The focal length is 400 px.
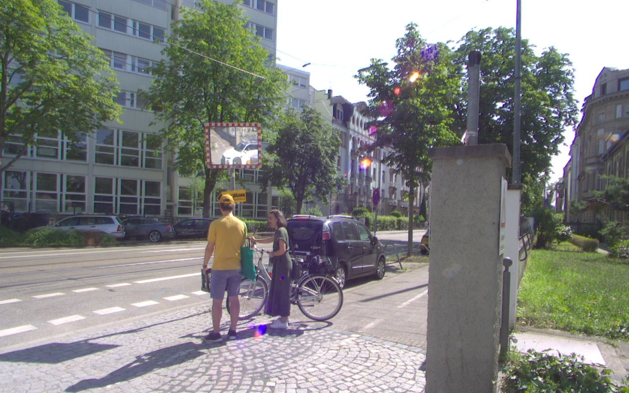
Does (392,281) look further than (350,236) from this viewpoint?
Yes

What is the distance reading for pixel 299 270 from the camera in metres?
5.69

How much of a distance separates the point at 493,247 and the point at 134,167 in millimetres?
33505

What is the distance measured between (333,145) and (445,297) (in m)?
35.8

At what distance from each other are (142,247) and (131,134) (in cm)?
1948

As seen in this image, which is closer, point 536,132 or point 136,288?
point 136,288

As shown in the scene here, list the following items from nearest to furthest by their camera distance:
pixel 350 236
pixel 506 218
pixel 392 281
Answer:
pixel 506 218, pixel 350 236, pixel 392 281

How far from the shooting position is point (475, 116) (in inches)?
117

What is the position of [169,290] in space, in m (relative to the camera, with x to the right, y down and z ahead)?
(-3.07, 1.91, 8.28)

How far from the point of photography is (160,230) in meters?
22.8

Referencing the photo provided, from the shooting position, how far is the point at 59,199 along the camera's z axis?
2916cm

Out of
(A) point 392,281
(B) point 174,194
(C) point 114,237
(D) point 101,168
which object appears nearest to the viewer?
(A) point 392,281

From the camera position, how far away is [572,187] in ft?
243

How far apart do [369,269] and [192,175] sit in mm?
25490

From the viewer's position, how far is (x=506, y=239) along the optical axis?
2641mm

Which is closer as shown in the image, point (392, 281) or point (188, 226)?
point (392, 281)

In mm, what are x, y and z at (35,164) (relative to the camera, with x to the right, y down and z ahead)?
(-19945, -2135, 28360)

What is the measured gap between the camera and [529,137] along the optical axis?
2678cm

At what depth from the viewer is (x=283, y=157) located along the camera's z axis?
120 ft

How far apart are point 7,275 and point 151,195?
962 inches

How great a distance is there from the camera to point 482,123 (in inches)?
119

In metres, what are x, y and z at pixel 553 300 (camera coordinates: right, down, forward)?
(4.07, 1.71, 6.72)

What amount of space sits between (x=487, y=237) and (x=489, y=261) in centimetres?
16
